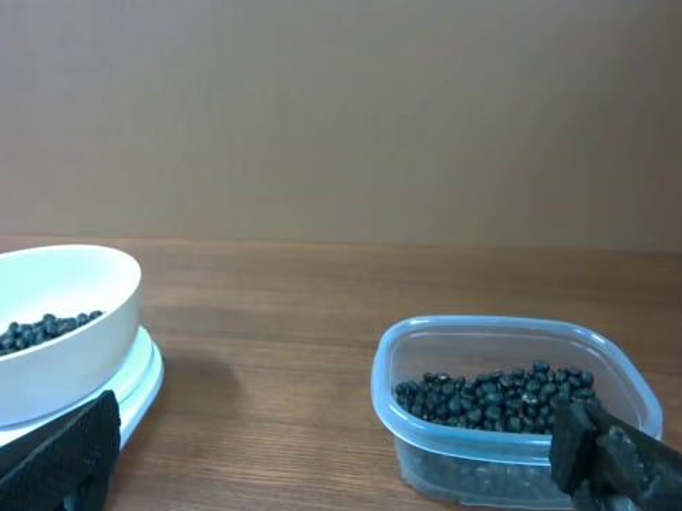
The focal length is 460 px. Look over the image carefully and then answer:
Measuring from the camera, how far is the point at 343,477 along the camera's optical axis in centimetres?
30.0

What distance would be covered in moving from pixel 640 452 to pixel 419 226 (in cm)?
55.0

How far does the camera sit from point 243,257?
0.602m

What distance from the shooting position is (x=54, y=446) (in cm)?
7.4

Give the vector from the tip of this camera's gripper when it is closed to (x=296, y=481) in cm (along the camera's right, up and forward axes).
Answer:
(-2.9, -11.2, 20.2)

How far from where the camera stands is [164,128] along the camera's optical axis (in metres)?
0.596

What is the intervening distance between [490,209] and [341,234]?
0.199 m

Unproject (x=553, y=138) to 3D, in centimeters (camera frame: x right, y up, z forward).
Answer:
(25.4, 14.0, 54.6)

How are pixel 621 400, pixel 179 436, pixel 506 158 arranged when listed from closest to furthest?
pixel 621 400 < pixel 179 436 < pixel 506 158

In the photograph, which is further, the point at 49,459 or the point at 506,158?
the point at 506,158

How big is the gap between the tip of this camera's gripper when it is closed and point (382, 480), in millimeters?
232

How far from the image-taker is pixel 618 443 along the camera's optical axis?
0.077m

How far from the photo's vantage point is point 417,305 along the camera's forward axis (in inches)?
19.15

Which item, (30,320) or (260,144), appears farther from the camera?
(260,144)

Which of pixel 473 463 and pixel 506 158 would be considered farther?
pixel 506 158

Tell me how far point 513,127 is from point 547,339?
12.36 inches

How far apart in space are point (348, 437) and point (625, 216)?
468 mm

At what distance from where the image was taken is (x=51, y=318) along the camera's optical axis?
379mm

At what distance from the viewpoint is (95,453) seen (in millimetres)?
86

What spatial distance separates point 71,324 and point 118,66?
1.171 feet

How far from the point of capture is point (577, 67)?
1.673 feet

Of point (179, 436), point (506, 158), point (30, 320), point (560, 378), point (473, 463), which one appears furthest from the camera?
point (506, 158)

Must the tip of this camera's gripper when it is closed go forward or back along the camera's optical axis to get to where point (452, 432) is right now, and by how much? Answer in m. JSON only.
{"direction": "forward", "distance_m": 0.143}

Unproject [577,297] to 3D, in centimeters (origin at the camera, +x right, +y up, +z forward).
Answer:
(25.6, -4.5, 49.5)

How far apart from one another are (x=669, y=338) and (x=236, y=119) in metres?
0.529

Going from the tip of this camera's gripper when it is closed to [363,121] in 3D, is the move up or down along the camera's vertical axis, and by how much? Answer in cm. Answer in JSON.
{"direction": "up", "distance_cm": 19.9}

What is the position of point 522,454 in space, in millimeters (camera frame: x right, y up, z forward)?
(91, -101, 231)
